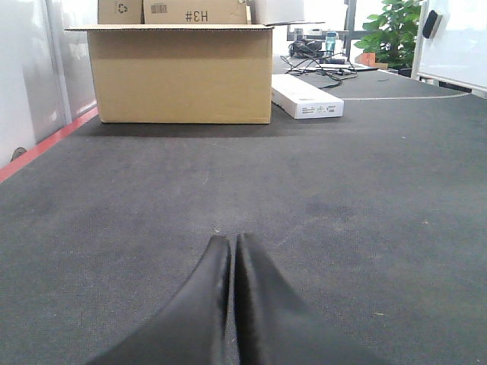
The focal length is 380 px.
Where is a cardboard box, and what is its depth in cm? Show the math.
Location: (160, 74)
Edges: (92, 73), (270, 74)
Apparent span = √((270 − 92)² + (74 − 73)²) = 178 px
True span ≈ 44.4 cm
Depth = focal length × true span / apparent span = 380 × 44.4 / 178 = 94.8 cm
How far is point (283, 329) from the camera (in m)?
0.069
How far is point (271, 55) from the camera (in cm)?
91.2
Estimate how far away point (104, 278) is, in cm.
40.1
